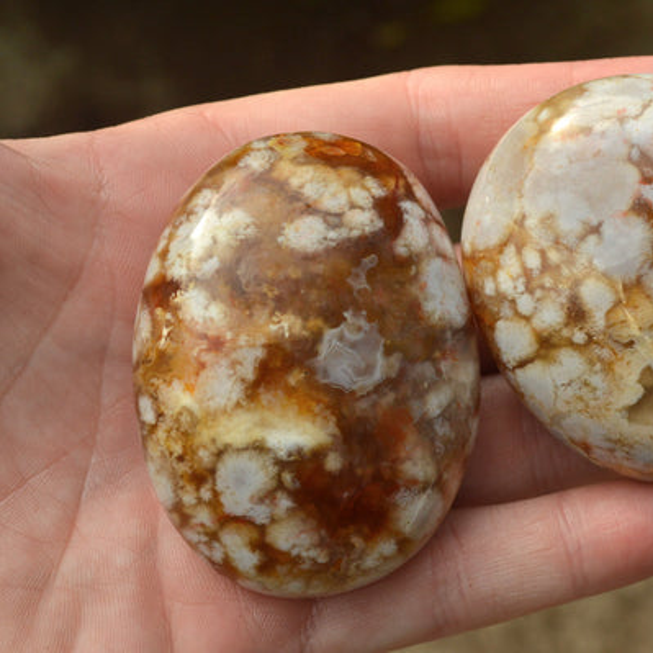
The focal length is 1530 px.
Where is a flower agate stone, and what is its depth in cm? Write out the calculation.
Location: (305, 367)
Opposite edges: (305, 135), (308, 593)
Size in the image = √((308 − 305)² + (593 − 135)²) = 458 px
Actual size ≈ 6.8 cm
Distance = focal length × actual size / size in the image = 1530 × 6.8 / 458 = 22.7 cm
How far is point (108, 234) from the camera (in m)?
0.259
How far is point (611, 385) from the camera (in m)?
0.232
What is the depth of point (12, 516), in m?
0.245
